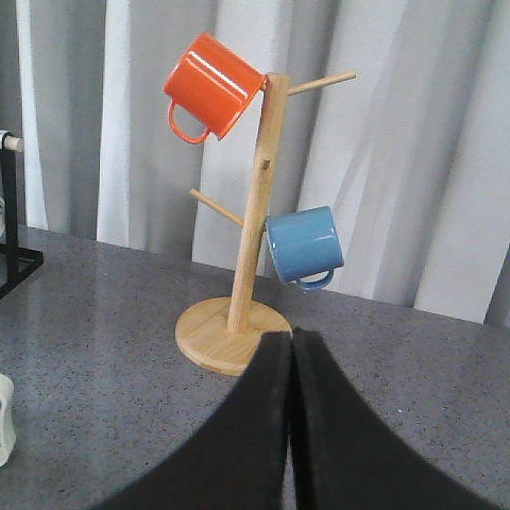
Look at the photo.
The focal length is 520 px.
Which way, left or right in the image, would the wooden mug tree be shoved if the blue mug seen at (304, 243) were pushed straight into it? Left
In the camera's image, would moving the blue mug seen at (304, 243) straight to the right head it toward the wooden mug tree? No
